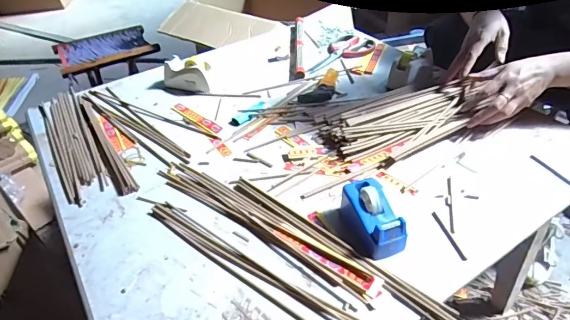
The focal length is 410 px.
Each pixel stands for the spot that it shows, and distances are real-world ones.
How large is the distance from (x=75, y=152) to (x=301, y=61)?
498 mm

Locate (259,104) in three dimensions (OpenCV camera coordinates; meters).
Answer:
(-0.050, -0.110, 0.812)

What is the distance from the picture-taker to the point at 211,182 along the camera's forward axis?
0.646 metres

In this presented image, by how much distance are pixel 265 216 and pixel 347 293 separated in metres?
0.163

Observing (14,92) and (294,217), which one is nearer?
(294,217)

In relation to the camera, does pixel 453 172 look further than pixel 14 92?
No

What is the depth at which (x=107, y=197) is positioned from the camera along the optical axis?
634 millimetres

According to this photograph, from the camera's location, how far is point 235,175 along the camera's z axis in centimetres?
65.6

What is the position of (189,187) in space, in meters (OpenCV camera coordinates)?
(-0.148, 0.043, 0.639)

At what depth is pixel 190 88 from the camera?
0.864 metres

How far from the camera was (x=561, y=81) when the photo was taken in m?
0.681

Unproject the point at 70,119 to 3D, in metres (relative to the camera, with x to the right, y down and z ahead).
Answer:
(-0.422, -0.080, 0.803)

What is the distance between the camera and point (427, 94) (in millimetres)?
743

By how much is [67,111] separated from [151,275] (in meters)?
0.475

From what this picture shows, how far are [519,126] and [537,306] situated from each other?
0.462 meters

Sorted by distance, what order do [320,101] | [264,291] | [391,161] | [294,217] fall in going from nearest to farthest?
1. [264,291]
2. [294,217]
3. [391,161]
4. [320,101]

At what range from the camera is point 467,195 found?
59.6 centimetres

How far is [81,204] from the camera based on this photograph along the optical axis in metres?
0.624

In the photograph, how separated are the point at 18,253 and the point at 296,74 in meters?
0.610

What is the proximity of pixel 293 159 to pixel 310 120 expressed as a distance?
0.113m

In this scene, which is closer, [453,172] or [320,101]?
[453,172]

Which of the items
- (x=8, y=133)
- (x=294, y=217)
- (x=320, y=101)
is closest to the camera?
(x=294, y=217)

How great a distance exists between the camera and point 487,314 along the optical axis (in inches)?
36.16
